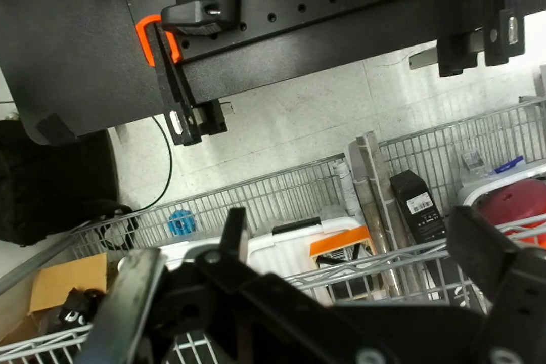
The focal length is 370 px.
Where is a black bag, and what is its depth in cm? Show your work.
Pixel: (36, 186)
Opposite edges: (18, 118), (54, 233)
Size in the image = √((54 − 18)² + (233 − 118)²) = 121 px
Physical size ≈ 27.2 cm
Distance = focal length × physical size / size in the image = 370 × 27.2 / 121 = 83.2 cm
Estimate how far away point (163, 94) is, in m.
0.311
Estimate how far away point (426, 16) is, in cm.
30.5
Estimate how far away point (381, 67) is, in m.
1.032
